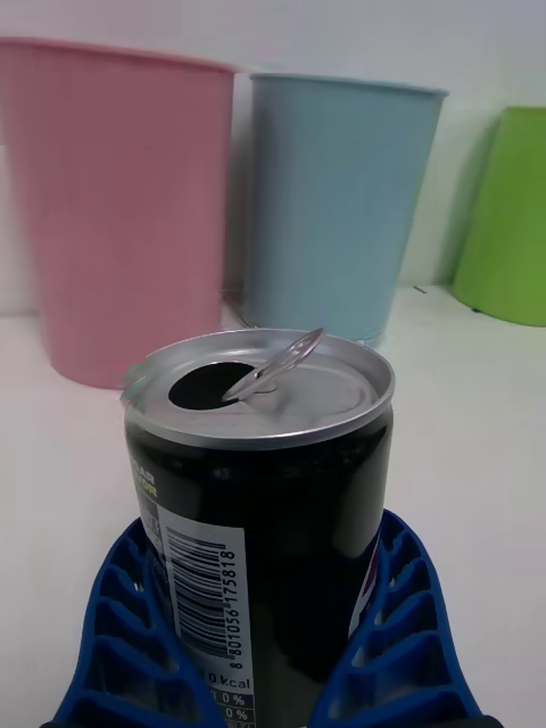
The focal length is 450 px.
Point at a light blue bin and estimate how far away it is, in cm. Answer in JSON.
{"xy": [336, 188], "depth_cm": 34.2}
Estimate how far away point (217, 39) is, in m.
0.39
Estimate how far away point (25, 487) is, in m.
0.25
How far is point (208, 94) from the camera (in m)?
0.28
